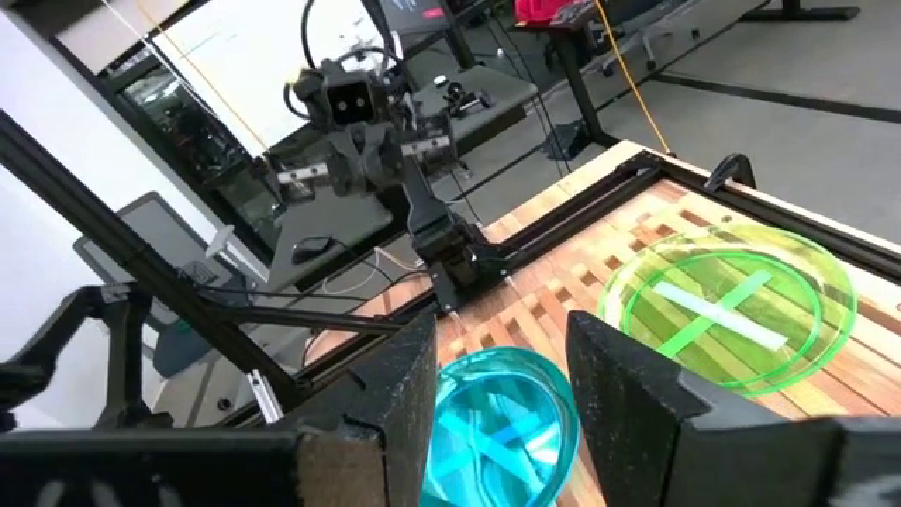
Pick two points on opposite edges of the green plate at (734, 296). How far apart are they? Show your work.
Physical size ≈ 16.3 cm
Opposite edges: (645, 248), (836, 352)
Size in the image = √((836 - 645)² + (352 - 248)²) = 217 px
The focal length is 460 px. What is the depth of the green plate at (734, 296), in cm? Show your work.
Distance = focal length · physical size / size in the image = 460 · 16.3 / 217 = 34.6 cm
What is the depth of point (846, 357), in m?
0.26
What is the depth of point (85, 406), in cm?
255.8
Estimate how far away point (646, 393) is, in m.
0.07
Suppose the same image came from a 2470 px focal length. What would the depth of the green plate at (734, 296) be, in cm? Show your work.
Distance = focal length · physical size / size in the image = 2470 · 16.3 / 217 = 185.5 cm
